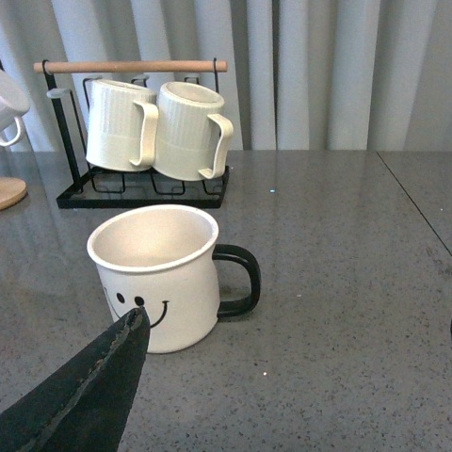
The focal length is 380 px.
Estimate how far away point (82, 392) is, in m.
0.069
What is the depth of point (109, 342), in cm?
8.3
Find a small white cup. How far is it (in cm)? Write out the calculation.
Pixel: (122, 113)
Opposite edges: (118, 169), (125, 83)
Size in pixels = √((125 − 118)² + (169 − 83)²) = 86 px
Actual size ≈ 10.0 cm
Distance from the camera = focal length × actual size / size in pixels = 380 × 10.0 / 86 = 44.2 cm
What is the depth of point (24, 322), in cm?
32.0
